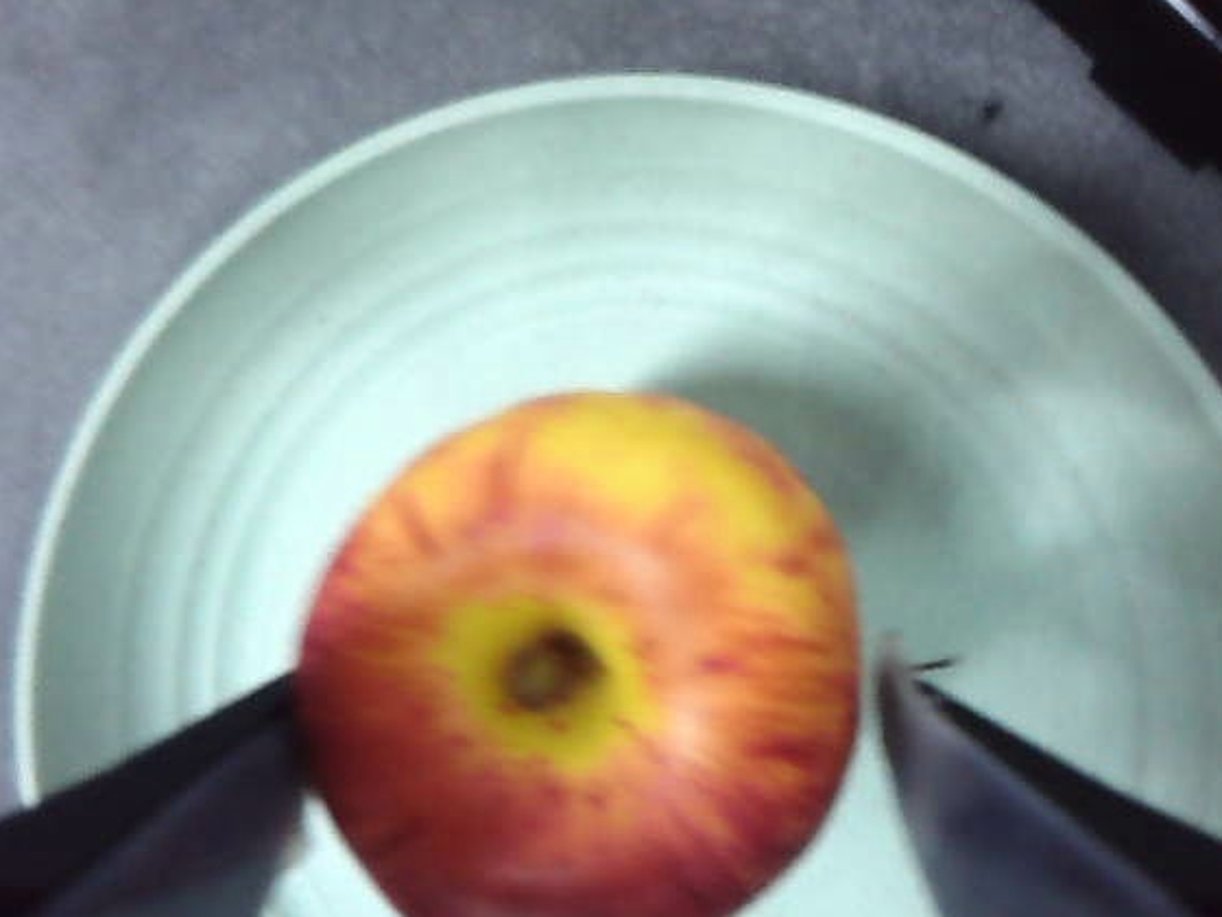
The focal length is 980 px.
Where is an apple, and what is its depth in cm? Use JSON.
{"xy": [577, 675], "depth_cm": 11.1}
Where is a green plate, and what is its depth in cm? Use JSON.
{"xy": [1048, 490], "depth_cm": 15.5}
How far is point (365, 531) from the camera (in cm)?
11.3
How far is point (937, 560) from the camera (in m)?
0.165
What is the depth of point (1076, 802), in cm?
9.5
